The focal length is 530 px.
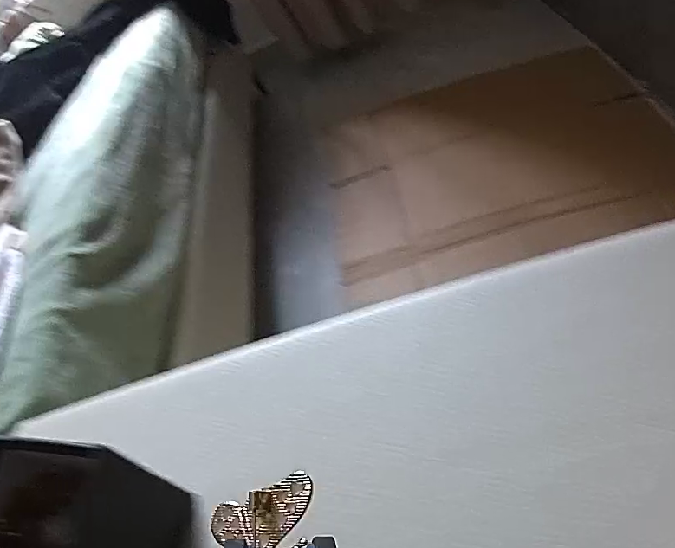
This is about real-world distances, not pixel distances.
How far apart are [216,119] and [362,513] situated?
0.91 meters

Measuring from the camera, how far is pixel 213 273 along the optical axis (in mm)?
713

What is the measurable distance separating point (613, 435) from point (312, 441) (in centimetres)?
11.8

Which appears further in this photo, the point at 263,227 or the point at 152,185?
the point at 263,227

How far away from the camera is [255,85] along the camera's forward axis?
1.44 meters

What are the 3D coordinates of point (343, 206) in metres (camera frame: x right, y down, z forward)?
(0.013, -0.132, 1.035)

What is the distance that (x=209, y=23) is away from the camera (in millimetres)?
1113

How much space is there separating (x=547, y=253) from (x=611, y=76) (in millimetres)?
530

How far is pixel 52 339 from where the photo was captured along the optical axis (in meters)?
0.39

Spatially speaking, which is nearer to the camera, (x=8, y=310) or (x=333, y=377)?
(x=333, y=377)

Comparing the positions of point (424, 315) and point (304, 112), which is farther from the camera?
point (304, 112)

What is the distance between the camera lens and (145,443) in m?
0.24

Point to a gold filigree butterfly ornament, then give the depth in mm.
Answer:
(277,519), 114 mm

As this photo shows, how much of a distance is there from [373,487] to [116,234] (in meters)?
0.45

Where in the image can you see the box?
(59, 545)

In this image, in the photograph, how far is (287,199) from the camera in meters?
1.12

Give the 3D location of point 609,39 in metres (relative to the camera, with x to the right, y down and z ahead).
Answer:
(0.588, -0.549, 0.980)

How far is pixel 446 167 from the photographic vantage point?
987mm

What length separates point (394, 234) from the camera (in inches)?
36.64
